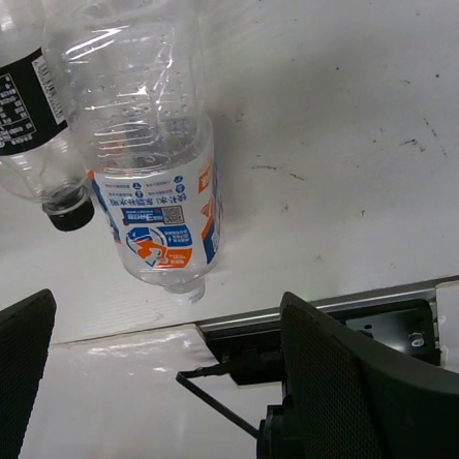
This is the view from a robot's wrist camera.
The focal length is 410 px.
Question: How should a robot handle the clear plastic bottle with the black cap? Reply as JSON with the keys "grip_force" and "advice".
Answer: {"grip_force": "gentle", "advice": "Close the fingers around the body slowly, as the thin plastic can dent and the bottle may roll."}

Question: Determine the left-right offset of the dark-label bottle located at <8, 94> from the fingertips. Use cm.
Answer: 7.6 centimetres to the left

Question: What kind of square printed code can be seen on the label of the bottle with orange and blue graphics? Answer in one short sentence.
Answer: The label has a QR code printed on it.

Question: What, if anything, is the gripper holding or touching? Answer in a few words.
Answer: Nothing

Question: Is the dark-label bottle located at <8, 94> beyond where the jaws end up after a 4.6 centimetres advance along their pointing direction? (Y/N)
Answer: Y

